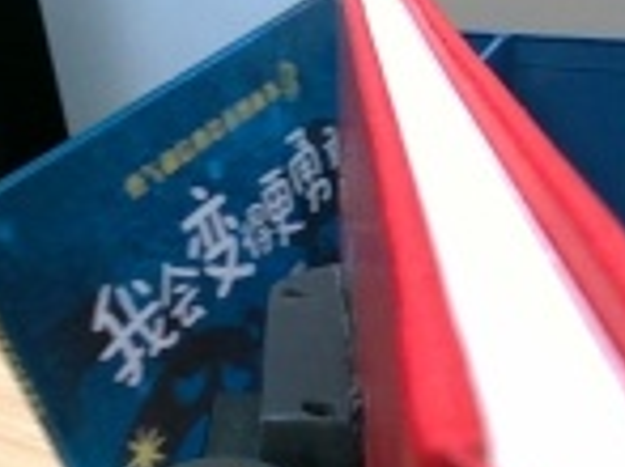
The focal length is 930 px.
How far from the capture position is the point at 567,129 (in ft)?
1.263

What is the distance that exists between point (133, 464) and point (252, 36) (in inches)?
6.54

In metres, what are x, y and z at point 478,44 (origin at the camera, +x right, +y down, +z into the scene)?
(0.068, -0.077, 0.381)

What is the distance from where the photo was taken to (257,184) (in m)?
0.353

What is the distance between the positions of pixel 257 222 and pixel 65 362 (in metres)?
0.102

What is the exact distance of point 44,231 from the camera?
27.1cm

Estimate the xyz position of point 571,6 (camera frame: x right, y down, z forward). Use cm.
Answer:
(40.8, -35.6, 146.9)

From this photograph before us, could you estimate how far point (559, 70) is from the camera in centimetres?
37.5

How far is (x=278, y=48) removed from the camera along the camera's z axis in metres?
0.368

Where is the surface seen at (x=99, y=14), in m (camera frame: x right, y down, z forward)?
(-0.428, -0.439, 1.886)

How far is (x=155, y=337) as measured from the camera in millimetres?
307

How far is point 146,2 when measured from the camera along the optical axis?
5.959ft

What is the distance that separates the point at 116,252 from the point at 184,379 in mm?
53

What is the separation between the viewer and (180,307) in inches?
12.44

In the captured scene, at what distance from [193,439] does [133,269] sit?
0.065 metres

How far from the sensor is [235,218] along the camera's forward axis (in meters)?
0.343
